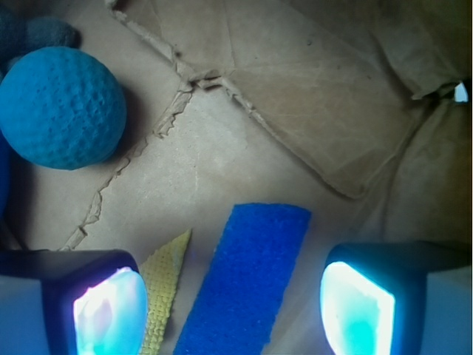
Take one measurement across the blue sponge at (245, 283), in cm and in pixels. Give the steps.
Real span: about 2.5 cm
Edges: (210, 269), (281, 299)
Span in the image = sqrt((281 - 210)^2 + (299 - 269)^2) = 77 px
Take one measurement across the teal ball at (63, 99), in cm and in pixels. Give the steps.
Real span: about 3.8 cm
Edges: (63, 47), (63, 168)
Span in the image = 168 - 47 = 121 px
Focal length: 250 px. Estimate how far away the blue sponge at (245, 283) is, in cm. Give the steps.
Distance from the camera = focal length * real span / span in the image = 250 * 2.5 / 77 = 8.1 cm
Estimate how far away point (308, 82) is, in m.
0.098
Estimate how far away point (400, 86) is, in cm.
9.7
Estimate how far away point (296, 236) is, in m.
0.079
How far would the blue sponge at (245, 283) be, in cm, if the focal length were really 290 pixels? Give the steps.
Distance from the camera = focal length * real span / span in the image = 290 * 2.5 / 77 = 9.4 cm
